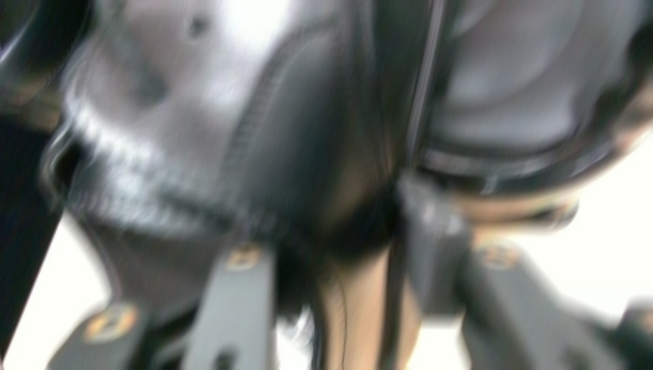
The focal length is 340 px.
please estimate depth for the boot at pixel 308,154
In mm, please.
approx. 74 mm
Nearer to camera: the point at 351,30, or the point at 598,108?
the point at 351,30
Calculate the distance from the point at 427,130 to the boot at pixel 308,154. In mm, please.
approx. 69 mm
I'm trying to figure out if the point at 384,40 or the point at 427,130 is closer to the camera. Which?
the point at 384,40
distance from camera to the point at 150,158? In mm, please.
approx. 66 mm
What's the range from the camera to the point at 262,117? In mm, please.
approx. 71 mm
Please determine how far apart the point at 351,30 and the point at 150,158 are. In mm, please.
approx. 51 mm
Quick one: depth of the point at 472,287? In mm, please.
approx. 65 mm
